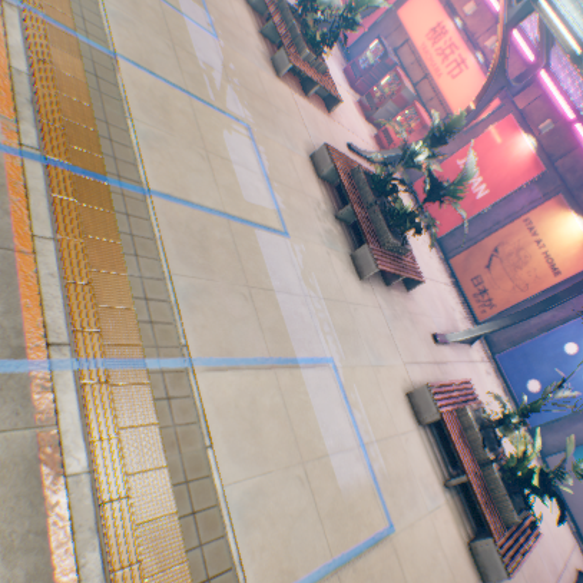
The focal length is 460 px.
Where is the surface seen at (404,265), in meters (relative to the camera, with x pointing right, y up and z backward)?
(3.08, 0.69, -12.11)

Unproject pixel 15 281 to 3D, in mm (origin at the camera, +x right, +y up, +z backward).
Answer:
(-2906, 98, -5199)

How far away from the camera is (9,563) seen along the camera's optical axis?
393 centimetres

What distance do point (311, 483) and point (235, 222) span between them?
470 cm

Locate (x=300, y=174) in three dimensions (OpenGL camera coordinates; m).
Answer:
(0.27, 2.95, -11.69)

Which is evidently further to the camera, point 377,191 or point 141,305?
point 377,191

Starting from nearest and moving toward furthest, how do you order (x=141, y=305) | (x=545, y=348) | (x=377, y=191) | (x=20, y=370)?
1. (x=20, y=370)
2. (x=141, y=305)
3. (x=377, y=191)
4. (x=545, y=348)

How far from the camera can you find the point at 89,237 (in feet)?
20.2

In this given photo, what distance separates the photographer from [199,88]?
1015cm

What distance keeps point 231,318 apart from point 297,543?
331 centimetres

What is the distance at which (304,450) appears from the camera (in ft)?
22.5

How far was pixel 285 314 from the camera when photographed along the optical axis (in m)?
8.27

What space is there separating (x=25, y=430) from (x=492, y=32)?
63.2 feet

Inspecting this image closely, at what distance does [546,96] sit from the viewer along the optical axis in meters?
15.2

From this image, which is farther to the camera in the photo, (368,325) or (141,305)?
(368,325)

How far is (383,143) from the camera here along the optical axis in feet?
59.9

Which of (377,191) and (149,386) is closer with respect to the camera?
(149,386)

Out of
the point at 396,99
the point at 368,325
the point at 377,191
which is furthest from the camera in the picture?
the point at 396,99

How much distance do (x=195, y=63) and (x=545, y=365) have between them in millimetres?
13259

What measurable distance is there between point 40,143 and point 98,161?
0.75 meters

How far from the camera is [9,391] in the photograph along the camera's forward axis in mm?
4599

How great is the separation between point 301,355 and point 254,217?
2965 millimetres

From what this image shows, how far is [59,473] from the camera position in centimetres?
452
